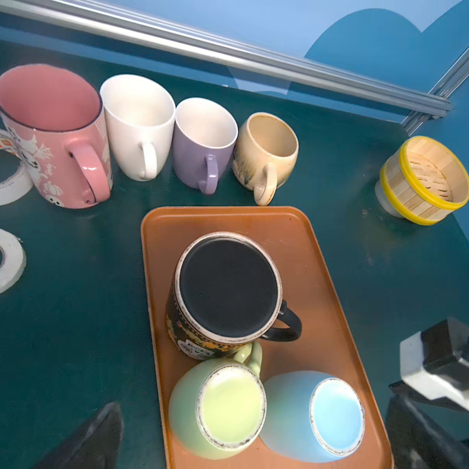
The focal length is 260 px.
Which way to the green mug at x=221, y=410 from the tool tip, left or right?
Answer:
Left.
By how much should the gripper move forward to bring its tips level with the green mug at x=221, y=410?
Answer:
That'd be 2.6 inches.
